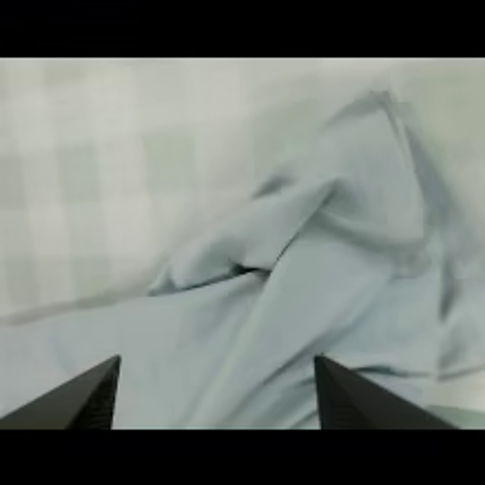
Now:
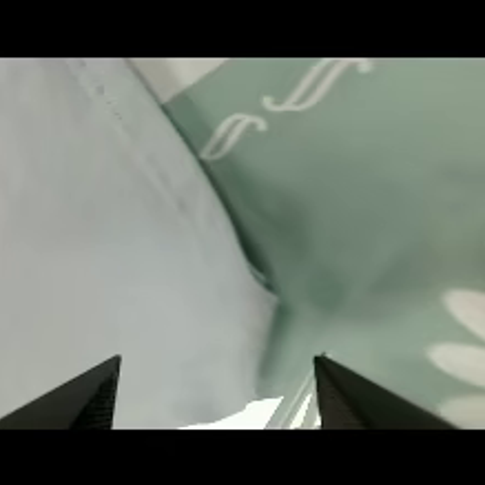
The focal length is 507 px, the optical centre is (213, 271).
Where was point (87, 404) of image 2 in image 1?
on the gripper
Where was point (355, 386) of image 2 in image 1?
on the gripper
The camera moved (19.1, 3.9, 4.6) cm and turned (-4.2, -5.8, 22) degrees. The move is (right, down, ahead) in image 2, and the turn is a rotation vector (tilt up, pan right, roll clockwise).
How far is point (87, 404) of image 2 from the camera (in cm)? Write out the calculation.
Same point in image 1: it moves with the camera, so can't triangulate
Estimated depth ≈ 15.5 cm
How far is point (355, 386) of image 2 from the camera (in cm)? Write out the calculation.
Same point in image 1: it moves with the camera, so can't triangulate
Estimated depth ≈ 16.2 cm
